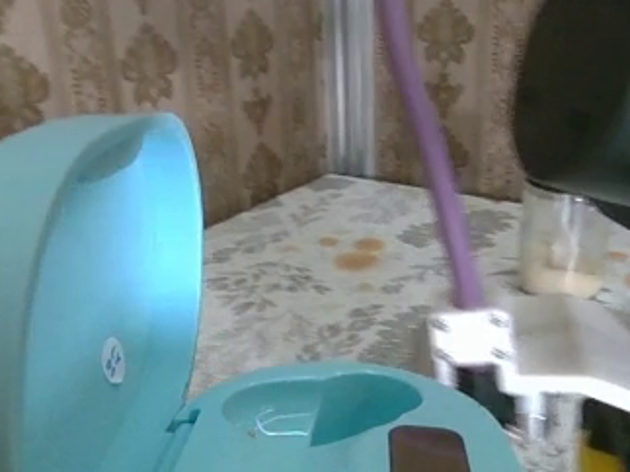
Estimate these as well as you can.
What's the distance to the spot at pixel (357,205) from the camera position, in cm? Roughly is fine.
Around 80 centimeters.
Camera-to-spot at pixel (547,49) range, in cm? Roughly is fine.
Roughly 18 centimeters.
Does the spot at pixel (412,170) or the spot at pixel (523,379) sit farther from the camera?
The spot at pixel (412,170), by depth.
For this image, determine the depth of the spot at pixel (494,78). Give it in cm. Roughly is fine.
The camera is 82 centimeters from the spot at pixel (494,78).
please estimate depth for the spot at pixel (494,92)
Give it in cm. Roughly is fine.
It's 82 centimeters away.
